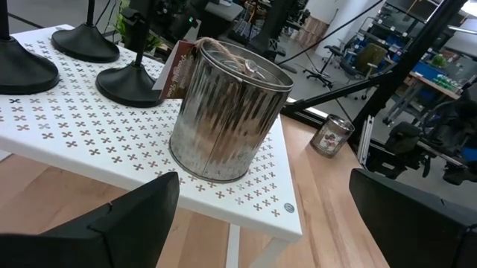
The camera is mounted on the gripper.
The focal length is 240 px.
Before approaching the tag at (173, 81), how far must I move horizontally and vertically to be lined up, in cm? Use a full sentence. The alignment correction needed for the tag at (173, 81) in the gripper frame is 6.4cm to the left and 3.1cm up.
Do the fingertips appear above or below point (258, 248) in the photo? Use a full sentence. In the photo, the fingertips are above point (258, 248).
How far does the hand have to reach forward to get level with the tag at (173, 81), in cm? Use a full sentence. The approach depth from the fingertips to the tag at (173, 81) is about 9.7cm.
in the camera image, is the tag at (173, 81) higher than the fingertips Yes.
